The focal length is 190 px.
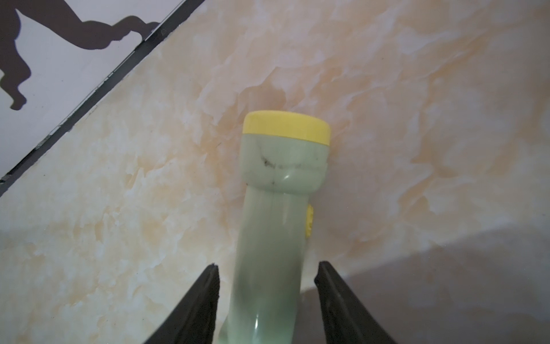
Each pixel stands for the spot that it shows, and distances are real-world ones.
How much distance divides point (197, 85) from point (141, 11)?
100 millimetres

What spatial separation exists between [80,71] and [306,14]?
23.9cm

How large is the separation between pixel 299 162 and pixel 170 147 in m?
0.12

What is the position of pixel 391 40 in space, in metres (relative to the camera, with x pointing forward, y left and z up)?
(0.107, -0.069, 0.066)

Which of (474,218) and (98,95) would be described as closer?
(474,218)

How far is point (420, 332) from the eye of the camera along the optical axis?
9.4 centimetres

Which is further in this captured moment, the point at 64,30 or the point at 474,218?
the point at 64,30

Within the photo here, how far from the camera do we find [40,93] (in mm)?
209

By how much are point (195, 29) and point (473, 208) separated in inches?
8.42

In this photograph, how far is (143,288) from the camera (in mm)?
162

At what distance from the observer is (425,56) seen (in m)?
0.10

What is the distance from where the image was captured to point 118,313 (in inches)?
6.73

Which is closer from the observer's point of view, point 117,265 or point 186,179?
point 186,179

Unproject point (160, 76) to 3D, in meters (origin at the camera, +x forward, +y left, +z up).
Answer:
(0.174, 0.098, 0.076)

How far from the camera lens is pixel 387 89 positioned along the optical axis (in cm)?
10.6

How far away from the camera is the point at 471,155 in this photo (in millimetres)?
92

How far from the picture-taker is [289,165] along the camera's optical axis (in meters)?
0.09

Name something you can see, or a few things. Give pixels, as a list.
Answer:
- pale green flashlight (280,193)
